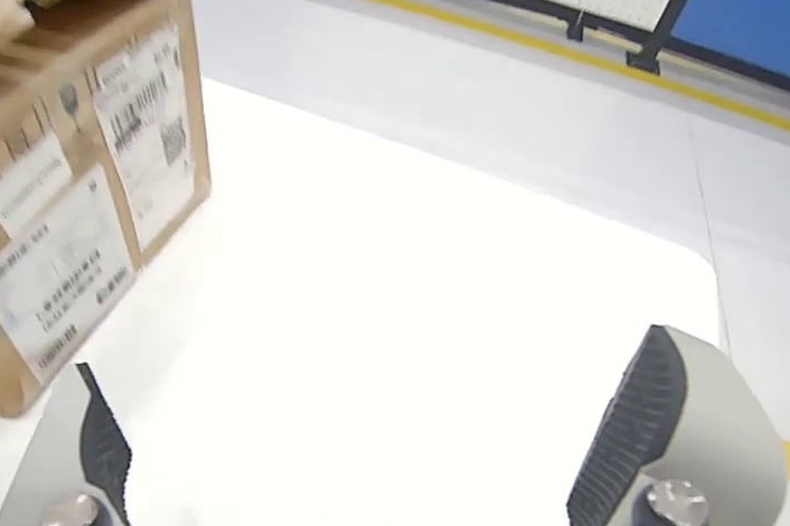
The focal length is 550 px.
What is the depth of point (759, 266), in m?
1.476
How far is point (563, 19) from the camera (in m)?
2.179
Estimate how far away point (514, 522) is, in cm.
31.3
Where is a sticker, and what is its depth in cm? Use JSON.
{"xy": [49, 287], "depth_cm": 29.2}
